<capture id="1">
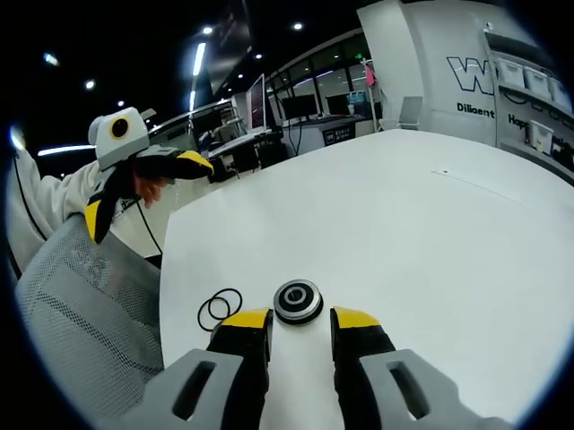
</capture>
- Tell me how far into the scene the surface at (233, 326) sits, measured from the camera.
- About 0.08 meters.
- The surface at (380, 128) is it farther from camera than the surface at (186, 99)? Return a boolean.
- False
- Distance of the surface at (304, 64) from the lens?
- About 3.24 meters.
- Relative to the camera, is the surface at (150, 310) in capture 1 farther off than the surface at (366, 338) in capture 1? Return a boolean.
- True
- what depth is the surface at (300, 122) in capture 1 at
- About 2.50 meters.
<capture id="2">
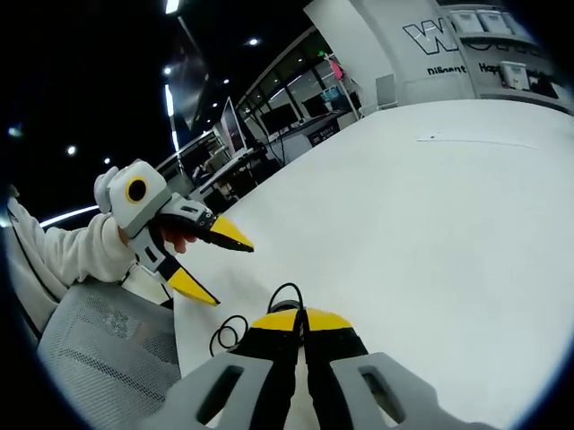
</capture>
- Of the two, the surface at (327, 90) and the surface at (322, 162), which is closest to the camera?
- The surface at (322, 162).
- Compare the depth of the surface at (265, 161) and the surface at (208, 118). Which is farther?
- The surface at (208, 118).
